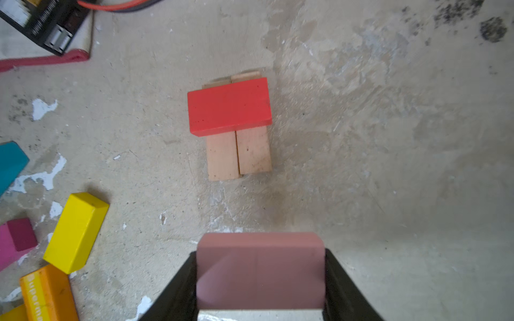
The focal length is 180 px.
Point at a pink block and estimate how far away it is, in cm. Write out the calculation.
Pixel: (259, 271)
Endpoints: (197, 271), (324, 270)
Size in the image = √((324 - 197)² + (271 - 270)²) = 127 px
Real size ≈ 5.7 cm
Distance = focal length × real size / size in the image = 180 × 5.7 / 127 = 8.1 cm
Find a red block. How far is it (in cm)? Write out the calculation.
Pixel: (231, 107)
Endpoints: (189, 114), (269, 100)
Size in the image = √((269 - 189)² + (114 - 100)²) = 81 px
Real size ≈ 5.9 cm
Distance = focal length × real size / size in the image = 180 × 5.9 / 81 = 13.1 cm
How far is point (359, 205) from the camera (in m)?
0.142
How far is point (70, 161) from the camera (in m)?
0.176
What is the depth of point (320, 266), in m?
0.082
